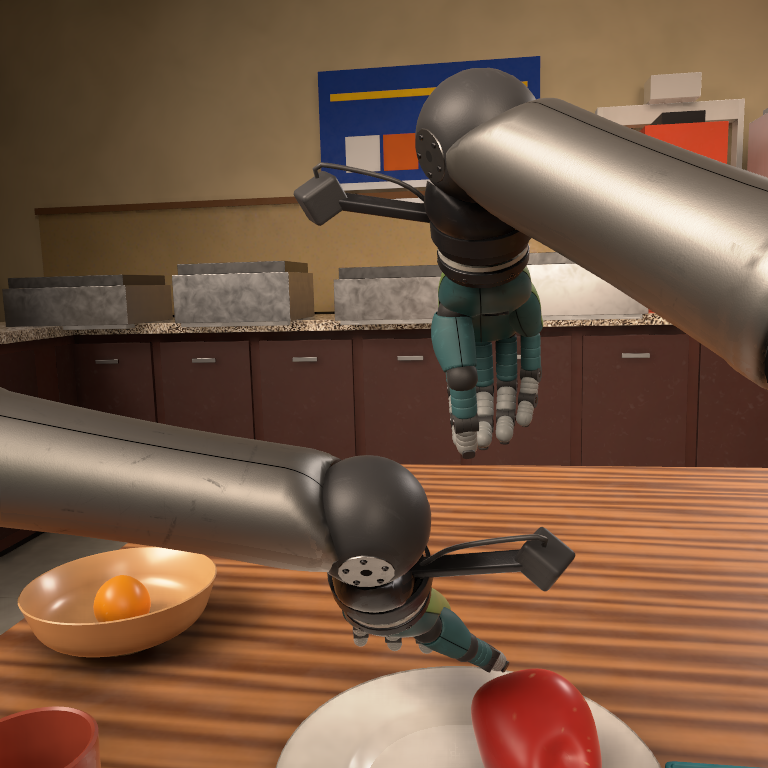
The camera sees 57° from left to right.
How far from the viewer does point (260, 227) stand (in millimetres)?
4275

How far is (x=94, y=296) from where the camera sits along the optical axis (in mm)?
3295

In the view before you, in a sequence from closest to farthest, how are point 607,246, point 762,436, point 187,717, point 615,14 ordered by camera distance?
point 607,246 < point 187,717 < point 762,436 < point 615,14

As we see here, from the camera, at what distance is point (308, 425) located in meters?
3.440

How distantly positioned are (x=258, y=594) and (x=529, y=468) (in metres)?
0.713

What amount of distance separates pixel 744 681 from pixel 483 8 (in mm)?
4083

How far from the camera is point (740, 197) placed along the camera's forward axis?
0.863 ft

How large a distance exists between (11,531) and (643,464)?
9.240ft

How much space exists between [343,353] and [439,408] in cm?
52.1

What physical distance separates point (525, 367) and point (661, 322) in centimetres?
273.9

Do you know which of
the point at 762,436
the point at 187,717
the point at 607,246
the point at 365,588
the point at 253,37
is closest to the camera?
the point at 607,246

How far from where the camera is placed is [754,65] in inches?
150.41

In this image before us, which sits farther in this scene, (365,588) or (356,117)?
(356,117)

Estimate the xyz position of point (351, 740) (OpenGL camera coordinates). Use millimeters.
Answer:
(-26, -280, -559)

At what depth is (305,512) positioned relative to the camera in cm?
36.9

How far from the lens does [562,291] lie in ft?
9.951

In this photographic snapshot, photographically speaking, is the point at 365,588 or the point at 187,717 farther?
the point at 187,717

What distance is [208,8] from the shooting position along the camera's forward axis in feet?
13.736

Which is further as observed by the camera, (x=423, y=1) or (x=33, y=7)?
(x=33, y=7)

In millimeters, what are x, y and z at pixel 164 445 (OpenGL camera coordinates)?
(-112, -31, -364)

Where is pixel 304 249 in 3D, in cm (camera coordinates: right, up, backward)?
(-47.5, 80.4, -425.6)

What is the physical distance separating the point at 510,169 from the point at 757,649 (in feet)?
1.986

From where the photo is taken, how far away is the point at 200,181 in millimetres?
4338
